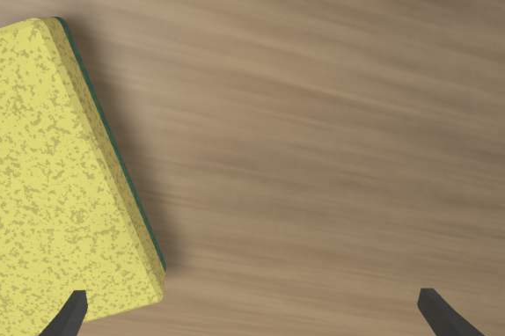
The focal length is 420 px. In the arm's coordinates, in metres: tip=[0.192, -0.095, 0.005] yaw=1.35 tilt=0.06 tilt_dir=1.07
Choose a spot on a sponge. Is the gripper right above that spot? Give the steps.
Sponge: pixel (37, 184)
Where the gripper would land: (232, 201)
Gap right in the picture ≈ -0.068 m
Gap up in the picture ≈ 0.020 m
Picture right, in the arm's axes = (cos(yaw), sin(yaw)) = (cos(1.35), sin(1.35)) = (0.219, 0.976)
Picture up, in the arm's axes = (-sin(yaw), cos(yaw)) = (-0.976, 0.219)
Move = gap right × picture right + gap up × picture up = -0.068 × (0.219, 0.976) + 0.020 × (-0.976, 0.219) = (-0.034, -0.062) m
Target = tip + move = (0.192, -0.095) + (-0.034, -0.062) = (0.158, -0.157) m
Length of the move = √((-0.034)² + (-0.062)²) = 0.071 m
Lined up (within 0.02 m)? 0.071 ≥ 0.02, so no
